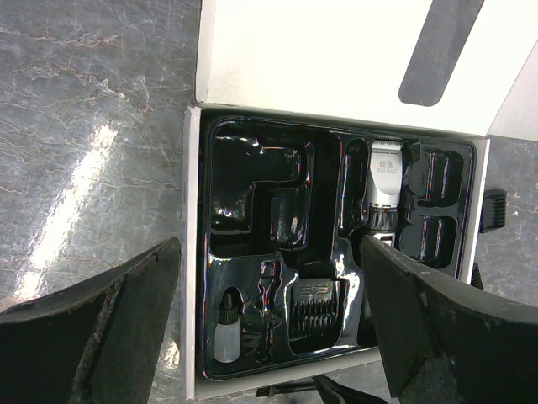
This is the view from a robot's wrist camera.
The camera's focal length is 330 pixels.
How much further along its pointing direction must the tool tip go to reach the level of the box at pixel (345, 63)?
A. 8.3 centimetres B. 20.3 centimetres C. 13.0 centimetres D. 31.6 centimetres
C
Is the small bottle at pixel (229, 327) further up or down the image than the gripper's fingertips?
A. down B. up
A
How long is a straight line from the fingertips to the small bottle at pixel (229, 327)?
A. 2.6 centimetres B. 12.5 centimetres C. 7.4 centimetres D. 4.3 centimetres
B
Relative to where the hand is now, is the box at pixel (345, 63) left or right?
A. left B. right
B
